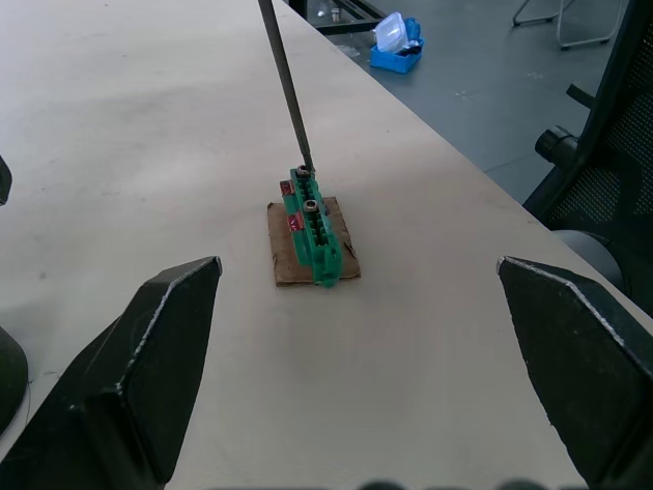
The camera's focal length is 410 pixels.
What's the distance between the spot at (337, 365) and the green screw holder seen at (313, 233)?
4.2 centimetres
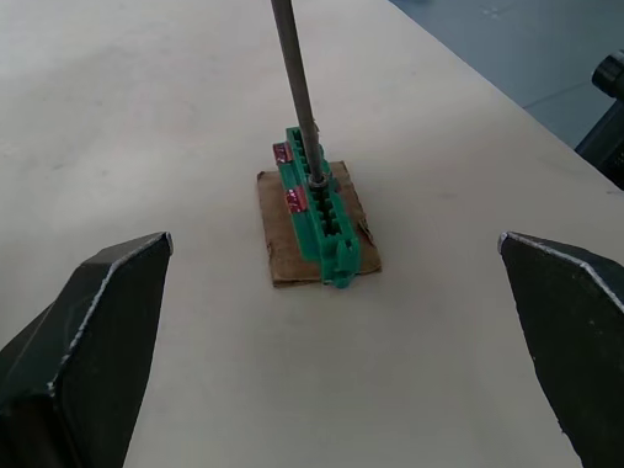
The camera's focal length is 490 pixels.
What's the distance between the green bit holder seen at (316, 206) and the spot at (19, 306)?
8.1 centimetres
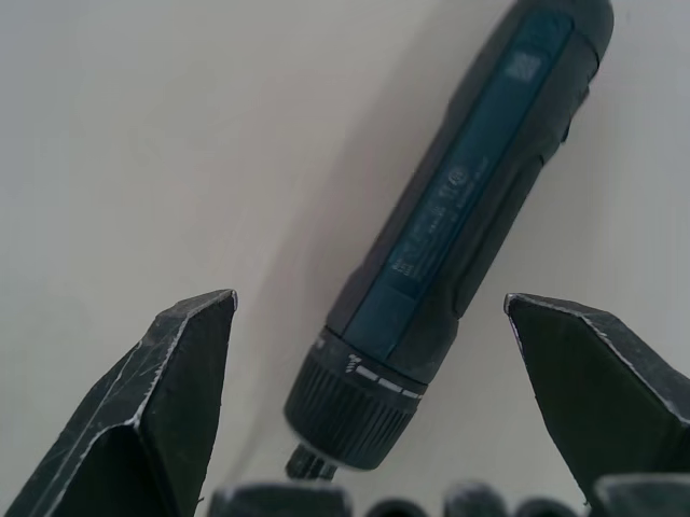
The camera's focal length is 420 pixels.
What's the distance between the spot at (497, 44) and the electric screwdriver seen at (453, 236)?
6.6 centimetres
